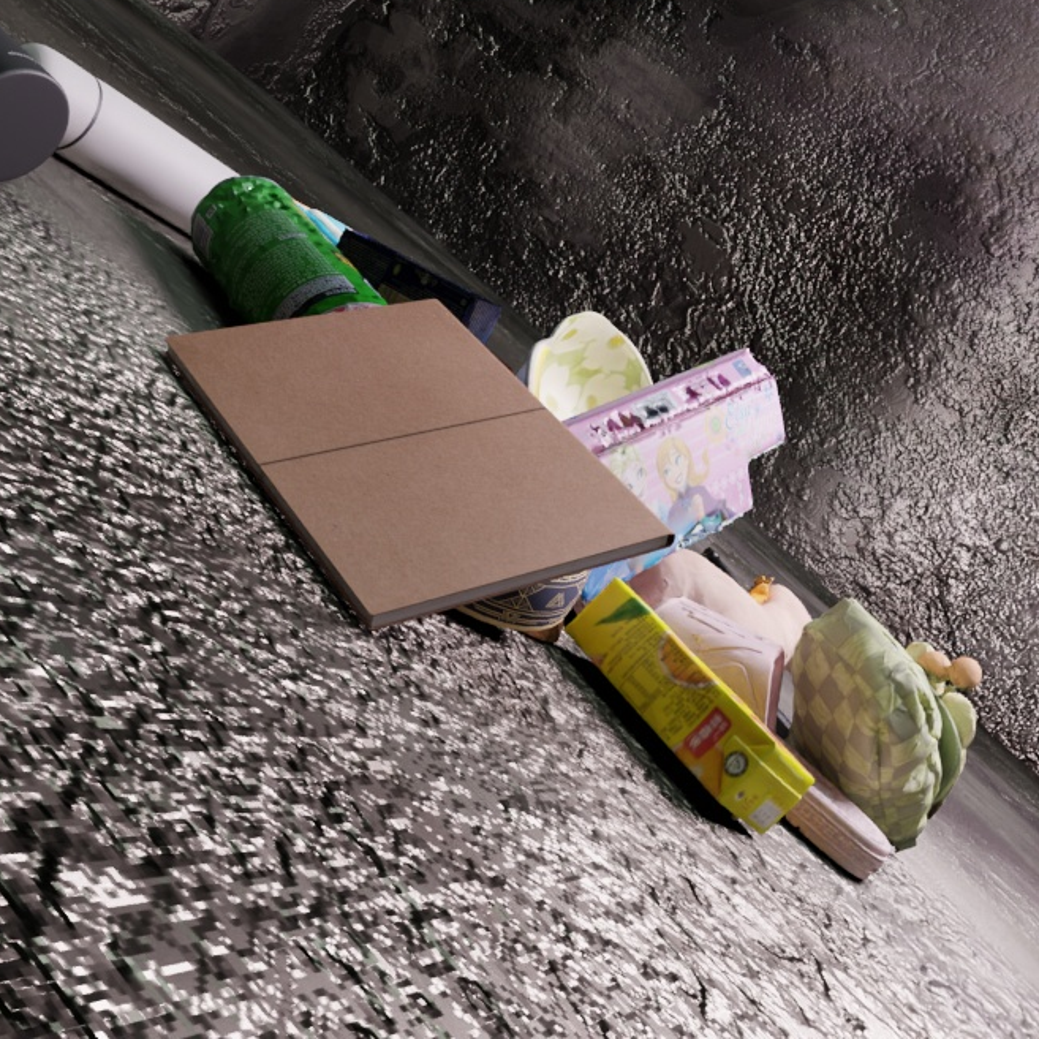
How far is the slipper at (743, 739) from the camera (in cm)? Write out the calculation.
Opposite edges: (586, 608), (867, 879)
Actual size parallel to the image plane ≈ 22.0 cm
Size in the image = √((867 - 586)² + (879 - 608)²) = 390 px
Focal length ≈ 1450 px
Depth = focal length · actual size / size in the image = 1450 · 22.0 / 390 = 81.8 cm
